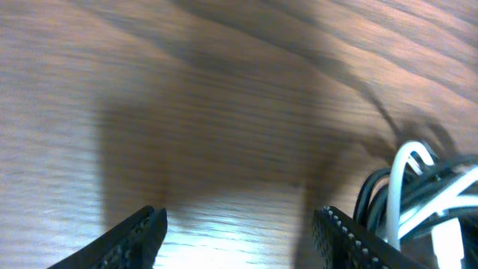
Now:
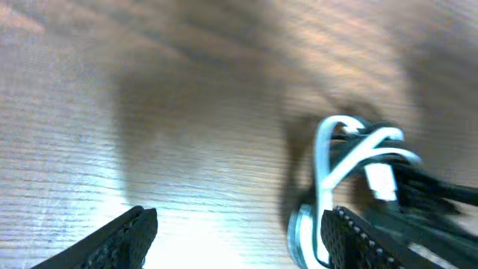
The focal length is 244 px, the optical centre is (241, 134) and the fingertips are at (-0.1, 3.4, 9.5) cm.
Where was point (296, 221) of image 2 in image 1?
out of view
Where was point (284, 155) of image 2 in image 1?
[310, 199]
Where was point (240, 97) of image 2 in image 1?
[256, 117]
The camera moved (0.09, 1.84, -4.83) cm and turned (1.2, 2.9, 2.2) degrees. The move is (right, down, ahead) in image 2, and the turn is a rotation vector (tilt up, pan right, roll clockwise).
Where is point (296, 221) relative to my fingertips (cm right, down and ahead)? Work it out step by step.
In image 1: out of view, so can't triangulate
Depth by eye: about 16.3 cm
Right of the camera = (x - centre x) * depth / focal length = (296 - 241) * 16.3 / 244 = 3.7 cm
Down from the camera = (y - centre y) * depth / focal length = (221 - 134) * 16.3 / 244 = 5.8 cm
From the fingertips = (right, down, depth) - fingertips = (3.7, 5.8, 16.3) - (-0.1, 3.4, 9.5) = (3.8, 2.4, 6.8) cm
Between the fingers? no
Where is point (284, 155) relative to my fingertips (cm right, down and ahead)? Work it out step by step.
In image 1: (310, 199)
Lens distortion: small
Corrected for the turn = (310, 199) rotated by (-1.2, -2.9, -2.2) degrees = (300, 201)
Disparity in y = 201 - 155 = 46 px
Pixels from centre = 201 - 134 = 67 px
Depth = (focal length * move down - pixels from centre * move ahead) / disparity = (244 * 1.84 - 67 * (-4.83)) / 46 = (448.96 - (-323.61)) / 46 = 772.57 / 46 = 16.8 cm
Right of the camera = (x - centre x) * depth / focal length = (284 - 241) * 16.8 / 244 = 3.0 cm
Down from the camera = (y - centre y) * depth / focal length = (155 - 134) * 16.8 / 244 = 1.4 cm
From the fingertips = (right, down, depth) - fingertips = (3.0, 1.4, 16.8) - (-0.1, 3.4, 9.5) = (3.1, -2.0, 7.3) cm
Between the fingers? no
